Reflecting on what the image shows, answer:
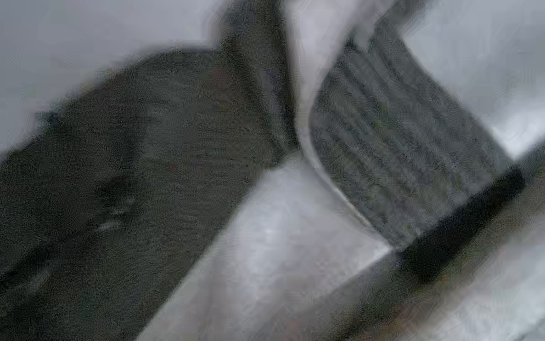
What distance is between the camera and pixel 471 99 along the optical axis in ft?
0.28

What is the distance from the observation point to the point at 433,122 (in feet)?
0.28

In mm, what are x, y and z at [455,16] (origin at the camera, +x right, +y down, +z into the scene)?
(51, -40, 92)

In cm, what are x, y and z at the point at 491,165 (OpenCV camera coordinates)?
(5.8, -0.1, 8.2)

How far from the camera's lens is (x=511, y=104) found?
0.280 ft

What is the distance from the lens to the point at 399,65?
0.293ft

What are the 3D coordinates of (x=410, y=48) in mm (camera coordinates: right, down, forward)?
(39, -31, 91)

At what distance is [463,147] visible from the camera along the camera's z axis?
8.4 centimetres

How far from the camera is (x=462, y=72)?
89 mm

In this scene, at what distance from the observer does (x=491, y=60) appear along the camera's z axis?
3.52 inches

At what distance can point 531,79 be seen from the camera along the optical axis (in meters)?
0.09

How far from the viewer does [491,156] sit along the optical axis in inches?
3.27
